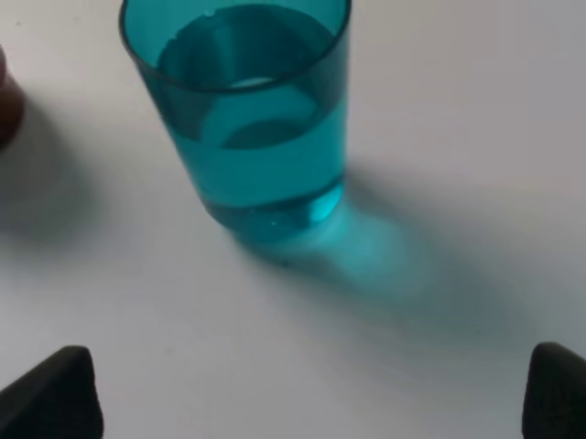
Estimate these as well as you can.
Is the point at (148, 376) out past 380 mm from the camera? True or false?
False.
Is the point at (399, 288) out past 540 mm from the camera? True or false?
False.
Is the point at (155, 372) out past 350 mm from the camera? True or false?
False.
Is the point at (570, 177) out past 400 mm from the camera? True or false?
False.
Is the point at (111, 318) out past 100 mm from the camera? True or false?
True.
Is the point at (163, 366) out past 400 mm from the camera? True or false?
False.
